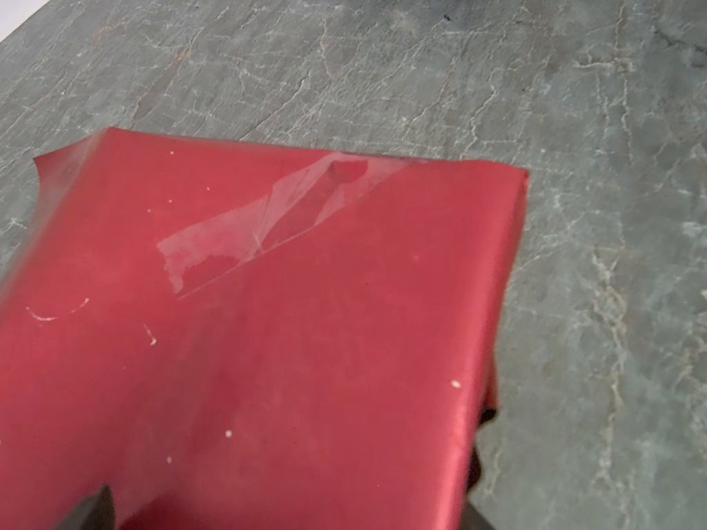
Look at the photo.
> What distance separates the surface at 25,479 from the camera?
0.099 meters.
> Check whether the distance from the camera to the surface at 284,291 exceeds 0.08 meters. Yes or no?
Yes.
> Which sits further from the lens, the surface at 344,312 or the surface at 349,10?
The surface at 349,10.
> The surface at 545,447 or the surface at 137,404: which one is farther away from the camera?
The surface at 545,447.
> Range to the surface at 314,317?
0.105 meters.
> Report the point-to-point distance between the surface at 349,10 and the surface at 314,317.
0.243 meters.
